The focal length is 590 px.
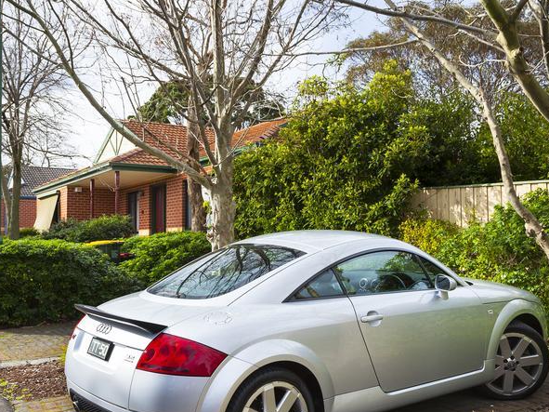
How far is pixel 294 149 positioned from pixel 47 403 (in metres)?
6.22

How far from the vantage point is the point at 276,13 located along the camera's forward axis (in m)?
6.87

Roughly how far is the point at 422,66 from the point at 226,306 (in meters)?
24.1

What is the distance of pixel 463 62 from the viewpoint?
185 inches

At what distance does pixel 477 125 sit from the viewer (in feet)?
32.3

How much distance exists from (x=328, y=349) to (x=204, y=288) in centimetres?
101

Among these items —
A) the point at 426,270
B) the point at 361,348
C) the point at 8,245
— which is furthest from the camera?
the point at 8,245

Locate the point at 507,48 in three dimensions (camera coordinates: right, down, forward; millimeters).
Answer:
(1171, -789, 3080)

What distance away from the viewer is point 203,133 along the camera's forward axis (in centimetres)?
667

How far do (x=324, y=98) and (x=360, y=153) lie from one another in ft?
4.27

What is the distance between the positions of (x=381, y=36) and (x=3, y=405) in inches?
863

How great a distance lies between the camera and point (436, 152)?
925 centimetres

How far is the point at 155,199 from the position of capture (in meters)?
20.5

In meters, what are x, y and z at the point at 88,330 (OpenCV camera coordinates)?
(-1.33, 0.89, 4.13)

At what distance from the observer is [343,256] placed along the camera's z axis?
4.41 meters

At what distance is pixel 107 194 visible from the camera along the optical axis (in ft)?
79.8

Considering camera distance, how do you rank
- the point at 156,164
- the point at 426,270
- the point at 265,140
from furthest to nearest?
the point at 156,164 > the point at 265,140 > the point at 426,270

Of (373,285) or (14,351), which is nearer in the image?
(373,285)

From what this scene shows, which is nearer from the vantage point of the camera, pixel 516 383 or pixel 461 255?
pixel 516 383

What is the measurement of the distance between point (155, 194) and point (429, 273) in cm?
1649

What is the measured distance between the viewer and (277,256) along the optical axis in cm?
446

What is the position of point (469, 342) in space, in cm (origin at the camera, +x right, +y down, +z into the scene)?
(157, 110, 482)

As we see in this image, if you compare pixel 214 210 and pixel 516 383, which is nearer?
pixel 516 383
